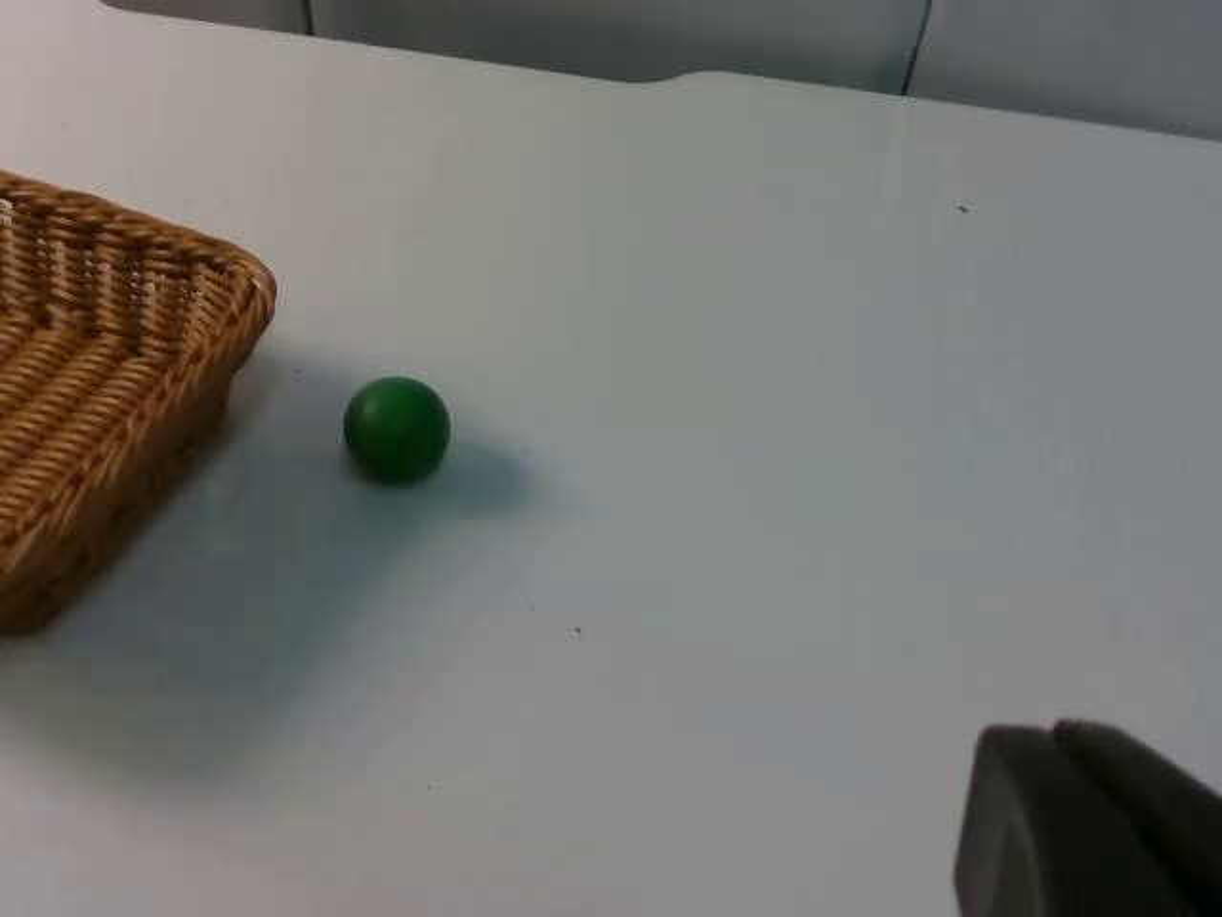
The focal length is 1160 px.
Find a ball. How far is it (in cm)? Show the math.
Pixel: (398, 426)
Edge pixels: (342, 431), (451, 431)
Span in the image = 451 − 342 = 109 px
True span ≈ 4.5 cm
Depth = focal length × true span / span in the image = 1160 × 4.5 / 109 = 47.9 cm
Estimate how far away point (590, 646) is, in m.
0.456
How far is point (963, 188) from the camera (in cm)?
68.1
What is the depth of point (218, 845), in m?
0.394
